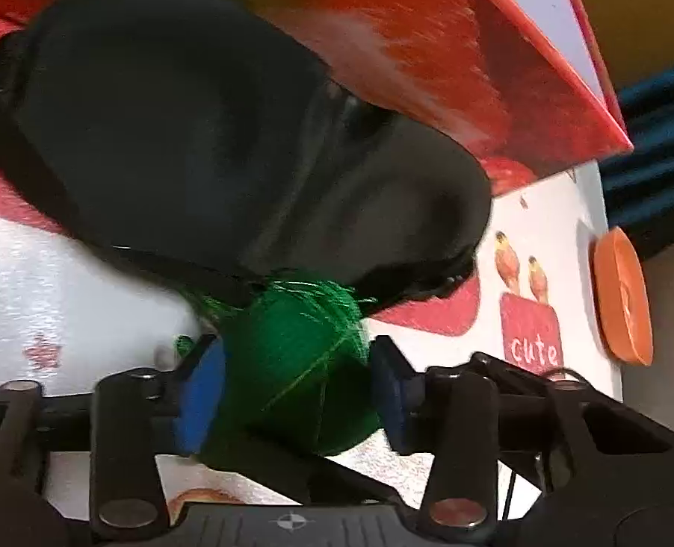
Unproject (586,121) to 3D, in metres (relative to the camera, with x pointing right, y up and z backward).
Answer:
(0.108, 0.063, -0.216)

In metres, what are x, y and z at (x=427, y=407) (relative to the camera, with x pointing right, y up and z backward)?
(0.017, -0.026, -0.104)

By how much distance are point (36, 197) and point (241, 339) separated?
0.241 ft

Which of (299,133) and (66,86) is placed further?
(299,133)

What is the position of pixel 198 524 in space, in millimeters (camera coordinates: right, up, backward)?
(-16, -30, -59)

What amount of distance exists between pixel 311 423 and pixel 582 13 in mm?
280

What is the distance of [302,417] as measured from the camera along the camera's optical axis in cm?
14.0

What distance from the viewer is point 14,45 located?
12.4cm

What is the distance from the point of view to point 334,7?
0.510ft

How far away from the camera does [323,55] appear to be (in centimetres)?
17.7

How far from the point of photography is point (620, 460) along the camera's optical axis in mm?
68

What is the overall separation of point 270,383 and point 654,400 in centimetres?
57.9

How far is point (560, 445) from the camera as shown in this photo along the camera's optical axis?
78 mm

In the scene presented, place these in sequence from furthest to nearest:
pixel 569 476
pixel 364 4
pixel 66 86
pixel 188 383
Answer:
pixel 364 4
pixel 66 86
pixel 188 383
pixel 569 476

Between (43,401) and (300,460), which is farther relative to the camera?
(300,460)

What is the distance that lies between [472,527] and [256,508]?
26 mm

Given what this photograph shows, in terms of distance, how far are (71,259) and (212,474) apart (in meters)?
0.08

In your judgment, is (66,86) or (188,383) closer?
(188,383)

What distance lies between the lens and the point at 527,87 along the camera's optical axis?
0.641ft

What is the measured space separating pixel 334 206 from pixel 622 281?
0.41 m

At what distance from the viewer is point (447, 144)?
180mm

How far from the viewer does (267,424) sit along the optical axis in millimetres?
140

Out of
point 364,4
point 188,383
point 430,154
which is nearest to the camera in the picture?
point 188,383
